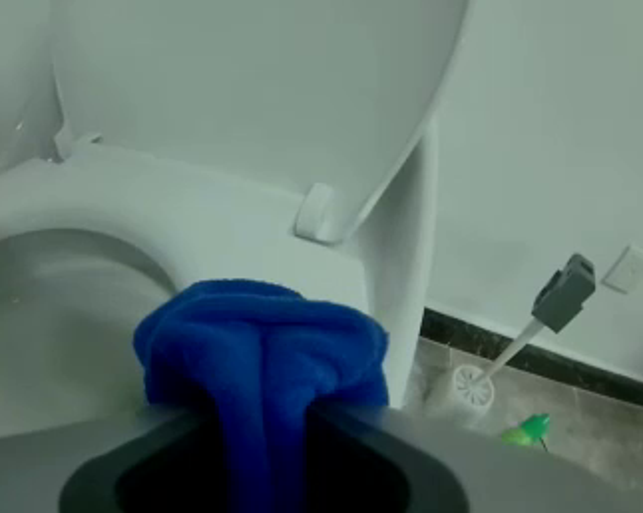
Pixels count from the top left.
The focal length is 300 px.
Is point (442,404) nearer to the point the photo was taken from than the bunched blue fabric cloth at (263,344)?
No.

